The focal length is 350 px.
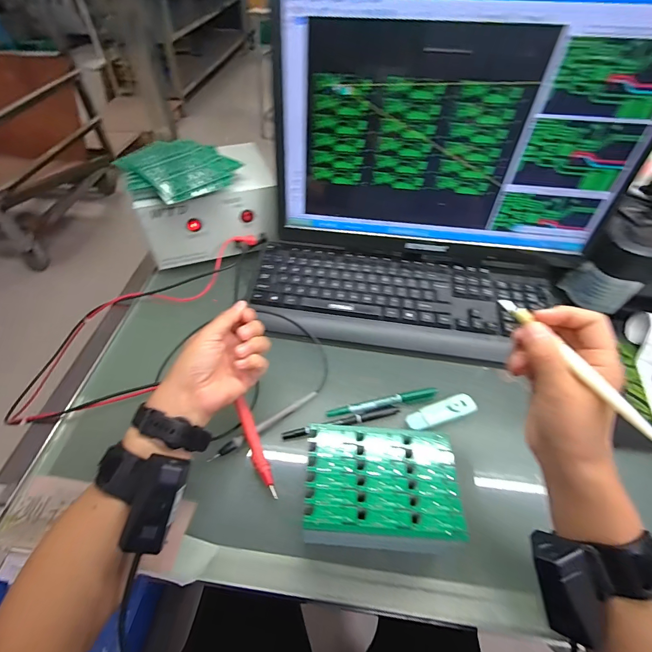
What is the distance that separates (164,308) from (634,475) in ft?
2.165

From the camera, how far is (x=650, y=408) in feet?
1.458

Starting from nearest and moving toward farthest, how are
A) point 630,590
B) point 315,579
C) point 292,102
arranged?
point 630,590 → point 315,579 → point 292,102

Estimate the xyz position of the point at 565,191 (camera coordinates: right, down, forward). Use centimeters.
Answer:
(30.0, -16.8, 45.4)

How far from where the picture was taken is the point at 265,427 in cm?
39.2

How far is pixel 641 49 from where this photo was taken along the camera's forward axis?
0.359m

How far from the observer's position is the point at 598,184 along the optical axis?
0.444 m

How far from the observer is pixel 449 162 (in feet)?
1.445

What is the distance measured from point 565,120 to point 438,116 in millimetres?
139

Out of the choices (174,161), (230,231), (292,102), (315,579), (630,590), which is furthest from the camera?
(230,231)

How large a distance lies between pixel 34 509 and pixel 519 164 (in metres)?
0.657

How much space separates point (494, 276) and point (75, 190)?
202.4cm

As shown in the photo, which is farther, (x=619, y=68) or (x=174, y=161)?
(x=174, y=161)

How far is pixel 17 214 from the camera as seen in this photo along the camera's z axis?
61.03 inches

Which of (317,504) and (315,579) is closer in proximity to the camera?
(317,504)

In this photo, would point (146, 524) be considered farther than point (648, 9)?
No

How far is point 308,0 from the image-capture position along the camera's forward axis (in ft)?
1.164

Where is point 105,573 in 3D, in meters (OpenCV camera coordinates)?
(-0.173, 0.193, 0.260)

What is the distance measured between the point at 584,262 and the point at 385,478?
0.438 metres

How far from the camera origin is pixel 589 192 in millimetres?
451

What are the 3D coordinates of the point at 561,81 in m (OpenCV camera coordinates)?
(0.246, -0.257, 0.381)

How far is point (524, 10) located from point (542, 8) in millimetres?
15

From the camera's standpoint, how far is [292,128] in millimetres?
432
